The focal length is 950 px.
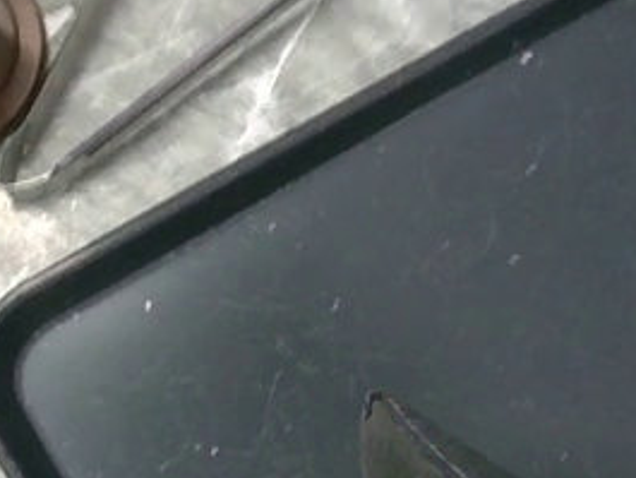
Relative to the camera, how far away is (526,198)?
0.399m

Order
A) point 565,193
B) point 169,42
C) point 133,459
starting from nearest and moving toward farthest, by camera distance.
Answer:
point 133,459
point 169,42
point 565,193

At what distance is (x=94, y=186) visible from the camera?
0.362m

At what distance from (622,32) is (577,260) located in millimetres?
98

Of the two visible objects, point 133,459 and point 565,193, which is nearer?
point 133,459

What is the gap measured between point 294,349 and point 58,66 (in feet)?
0.470

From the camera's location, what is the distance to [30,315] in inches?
13.25

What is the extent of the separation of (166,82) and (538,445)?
0.202 metres

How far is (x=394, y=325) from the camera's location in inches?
14.90

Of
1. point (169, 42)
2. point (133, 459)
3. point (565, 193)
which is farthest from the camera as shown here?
point (565, 193)

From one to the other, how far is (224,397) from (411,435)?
241mm

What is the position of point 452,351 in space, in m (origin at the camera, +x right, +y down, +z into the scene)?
(0.051, 0.045, 0.382)

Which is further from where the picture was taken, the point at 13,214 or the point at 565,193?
the point at 565,193

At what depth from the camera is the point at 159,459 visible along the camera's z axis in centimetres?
35.0

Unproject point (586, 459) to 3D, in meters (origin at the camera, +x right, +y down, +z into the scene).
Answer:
(0.104, 0.087, 0.387)

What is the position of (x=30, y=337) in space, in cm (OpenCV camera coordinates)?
(-10.8, 3.7, 34.4)

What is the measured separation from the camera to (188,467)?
13.86 inches

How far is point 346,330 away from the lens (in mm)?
374

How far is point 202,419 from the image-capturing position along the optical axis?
14.02 inches

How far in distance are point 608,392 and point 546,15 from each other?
0.495 ft

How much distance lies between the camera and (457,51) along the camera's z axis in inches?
14.99

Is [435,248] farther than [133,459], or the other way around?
[435,248]
